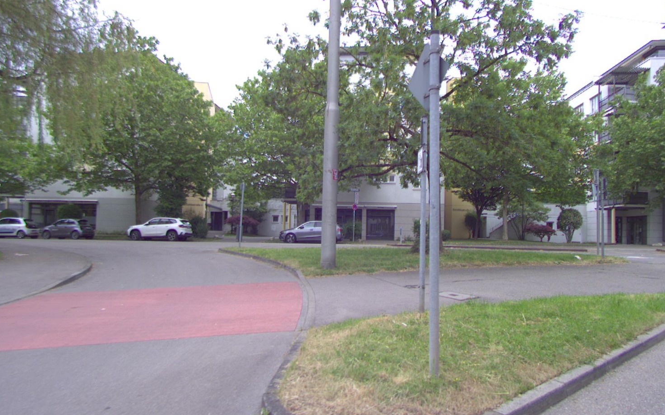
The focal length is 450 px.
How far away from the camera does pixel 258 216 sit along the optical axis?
4551cm

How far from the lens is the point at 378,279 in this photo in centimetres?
1025

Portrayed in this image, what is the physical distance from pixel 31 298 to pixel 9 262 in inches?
220

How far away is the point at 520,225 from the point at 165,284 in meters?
41.2

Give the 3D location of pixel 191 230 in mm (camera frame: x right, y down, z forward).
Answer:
(-10096, 1579, 31599)

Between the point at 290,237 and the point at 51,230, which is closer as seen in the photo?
the point at 290,237

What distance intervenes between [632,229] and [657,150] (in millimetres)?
20418

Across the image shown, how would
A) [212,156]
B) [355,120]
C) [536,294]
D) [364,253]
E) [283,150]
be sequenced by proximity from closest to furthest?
[536,294] < [355,120] < [364,253] < [283,150] < [212,156]

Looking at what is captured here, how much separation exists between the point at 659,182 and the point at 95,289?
38189mm

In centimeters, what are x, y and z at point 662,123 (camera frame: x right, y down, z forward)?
(2182, -536, 3042)

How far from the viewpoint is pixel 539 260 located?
14.0 metres

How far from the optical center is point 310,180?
54.7 feet

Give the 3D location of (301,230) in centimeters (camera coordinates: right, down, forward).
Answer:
(-210, 149, 2978)

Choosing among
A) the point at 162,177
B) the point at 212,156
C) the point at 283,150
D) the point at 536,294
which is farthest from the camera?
the point at 162,177

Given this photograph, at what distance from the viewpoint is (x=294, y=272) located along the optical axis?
12.1 m

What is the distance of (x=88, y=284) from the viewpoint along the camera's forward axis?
32.7 ft

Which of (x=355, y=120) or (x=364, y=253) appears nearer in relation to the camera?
(x=355, y=120)

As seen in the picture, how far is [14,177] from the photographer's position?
36118 mm

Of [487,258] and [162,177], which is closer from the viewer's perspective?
[487,258]

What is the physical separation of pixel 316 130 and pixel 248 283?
7606 mm

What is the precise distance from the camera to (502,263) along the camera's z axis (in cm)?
1336

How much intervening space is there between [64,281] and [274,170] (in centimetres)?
2051

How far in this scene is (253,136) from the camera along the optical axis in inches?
1139
